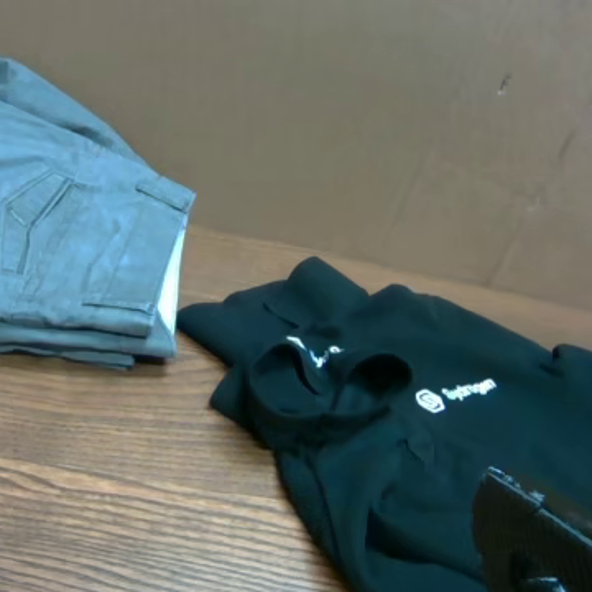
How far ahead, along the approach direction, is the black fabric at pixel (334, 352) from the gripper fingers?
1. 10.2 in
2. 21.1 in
1
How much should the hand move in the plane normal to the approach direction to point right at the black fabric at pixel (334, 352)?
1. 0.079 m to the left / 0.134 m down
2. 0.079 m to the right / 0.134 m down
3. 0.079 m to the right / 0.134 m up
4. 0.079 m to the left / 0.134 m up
2
